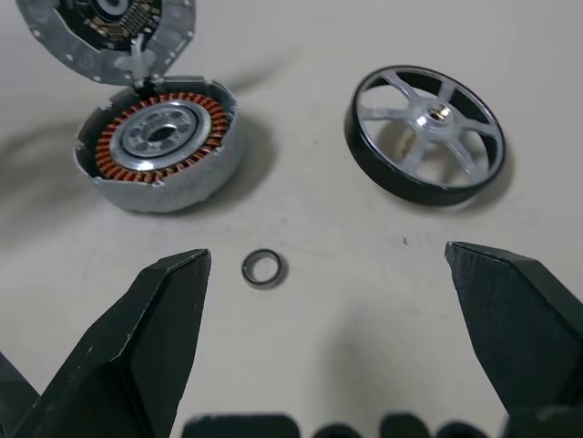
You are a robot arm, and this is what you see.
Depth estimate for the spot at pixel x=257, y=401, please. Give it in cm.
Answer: 14.1 centimetres
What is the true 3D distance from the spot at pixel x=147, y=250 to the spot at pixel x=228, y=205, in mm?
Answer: 48 millimetres
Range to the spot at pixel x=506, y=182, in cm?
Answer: 18.7 centimetres
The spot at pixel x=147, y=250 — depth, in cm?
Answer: 18.6 centimetres
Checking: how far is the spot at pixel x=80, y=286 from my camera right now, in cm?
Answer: 17.8 centimetres
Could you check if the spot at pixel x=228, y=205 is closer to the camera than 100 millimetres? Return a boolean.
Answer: false
